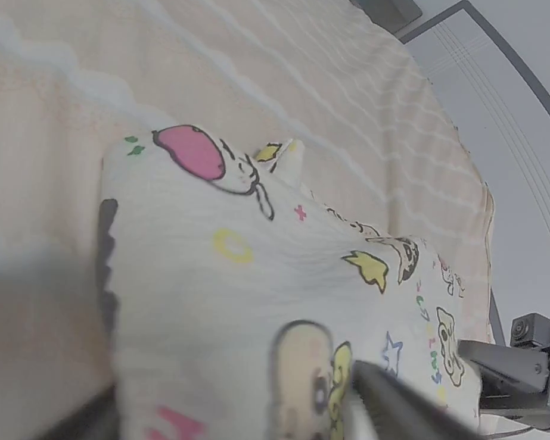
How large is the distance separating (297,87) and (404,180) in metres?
0.252

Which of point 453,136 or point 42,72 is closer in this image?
point 42,72

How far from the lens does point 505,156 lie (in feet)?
2.784

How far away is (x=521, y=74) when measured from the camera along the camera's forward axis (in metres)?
0.854

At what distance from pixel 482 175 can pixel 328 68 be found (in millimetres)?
781

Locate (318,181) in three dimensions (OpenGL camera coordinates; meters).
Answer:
(0.033, 0.028, -0.229)

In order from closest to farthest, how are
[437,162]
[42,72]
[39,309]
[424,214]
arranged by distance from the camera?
[39,309] < [42,72] < [424,214] < [437,162]

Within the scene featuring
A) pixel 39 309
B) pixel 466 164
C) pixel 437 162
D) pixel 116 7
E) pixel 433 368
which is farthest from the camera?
pixel 466 164

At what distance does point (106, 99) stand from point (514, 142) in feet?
3.705

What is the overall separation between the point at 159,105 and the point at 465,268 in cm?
56.7

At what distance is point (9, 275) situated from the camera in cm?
6.8

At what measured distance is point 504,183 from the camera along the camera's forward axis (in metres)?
0.835

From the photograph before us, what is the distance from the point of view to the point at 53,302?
74 mm

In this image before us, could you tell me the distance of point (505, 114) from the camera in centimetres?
87.3

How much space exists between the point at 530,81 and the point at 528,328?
1.058 m

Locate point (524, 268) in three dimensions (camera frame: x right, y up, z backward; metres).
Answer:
(0.708, -0.141, -0.738)

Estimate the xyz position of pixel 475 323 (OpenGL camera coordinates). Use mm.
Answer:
(363, -189, -492)

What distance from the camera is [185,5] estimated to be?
184mm

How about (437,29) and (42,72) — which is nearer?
(42,72)

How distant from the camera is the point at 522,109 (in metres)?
0.836

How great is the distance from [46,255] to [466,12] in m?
1.595

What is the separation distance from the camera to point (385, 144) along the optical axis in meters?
0.436

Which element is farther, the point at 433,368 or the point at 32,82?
the point at 433,368
